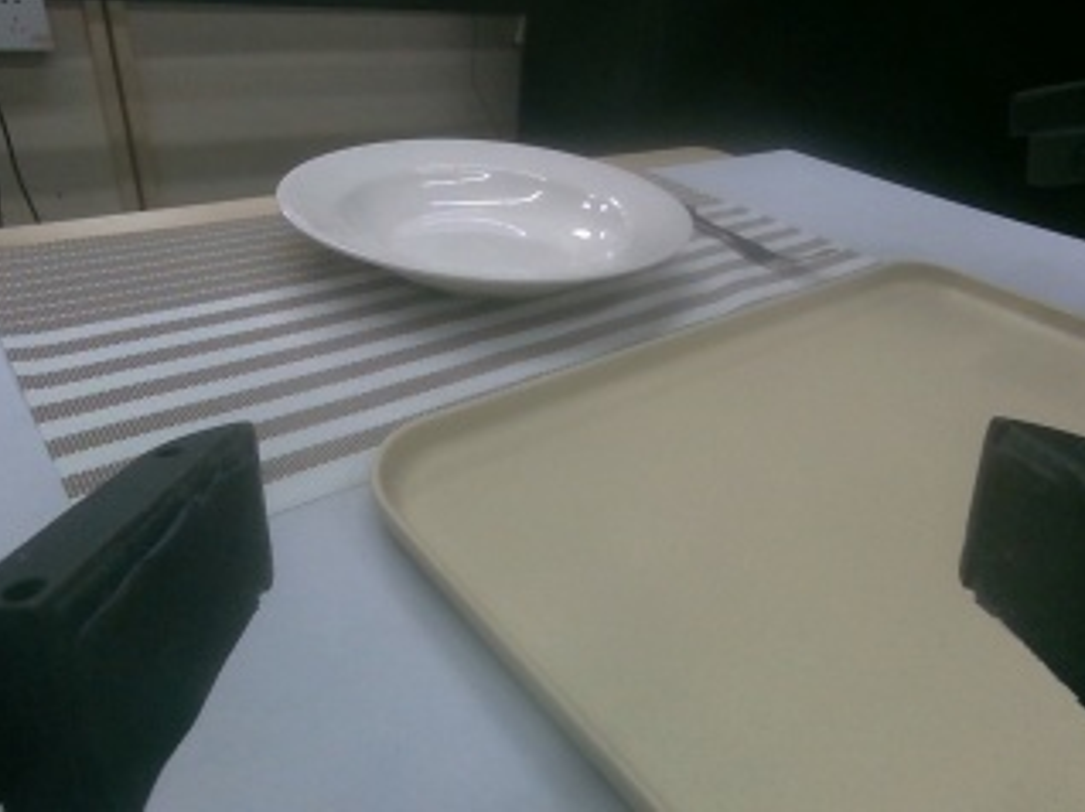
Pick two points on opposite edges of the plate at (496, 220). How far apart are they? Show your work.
Physical span ≈ 20.2 cm
Opposite edges: (277, 199), (688, 236)
Apparent span = √((688 - 277)² + (236 - 199)²) = 413 px
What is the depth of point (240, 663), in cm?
17.7
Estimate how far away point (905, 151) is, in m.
0.914
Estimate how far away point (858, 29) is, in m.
0.954
